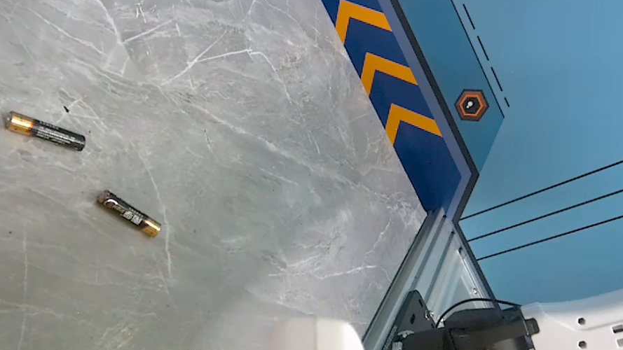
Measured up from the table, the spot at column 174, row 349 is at 0.0 cm.
